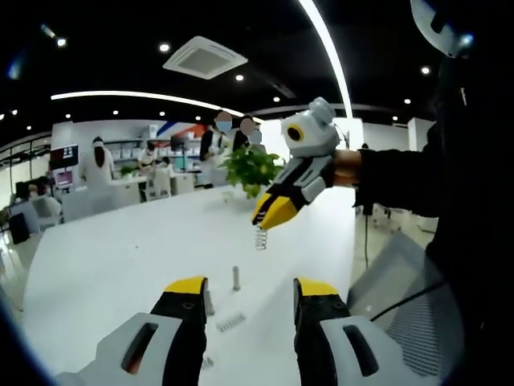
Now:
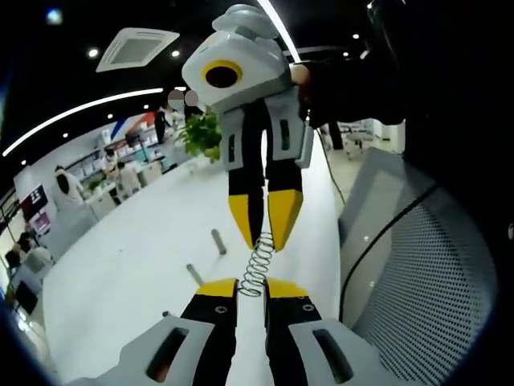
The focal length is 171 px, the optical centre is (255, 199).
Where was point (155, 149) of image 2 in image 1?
[194, 162]
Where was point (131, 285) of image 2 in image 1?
[136, 282]
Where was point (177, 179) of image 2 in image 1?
[210, 201]
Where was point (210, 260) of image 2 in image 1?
[223, 289]
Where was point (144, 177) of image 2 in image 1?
[177, 184]
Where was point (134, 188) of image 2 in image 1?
[163, 190]
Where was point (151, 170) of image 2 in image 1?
[185, 179]
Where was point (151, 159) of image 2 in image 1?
[188, 169]
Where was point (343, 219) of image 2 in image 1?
[355, 288]
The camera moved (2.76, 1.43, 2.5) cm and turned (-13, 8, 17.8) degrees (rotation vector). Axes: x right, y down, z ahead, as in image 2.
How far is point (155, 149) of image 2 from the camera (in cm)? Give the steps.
In image 1: (194, 162)
Lens distortion: too large to triangulate
Depth ~ 408.2 cm
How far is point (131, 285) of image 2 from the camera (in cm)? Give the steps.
In image 1: (136, 282)
Lens distortion: too large to triangulate
Depth ~ 27.7 cm
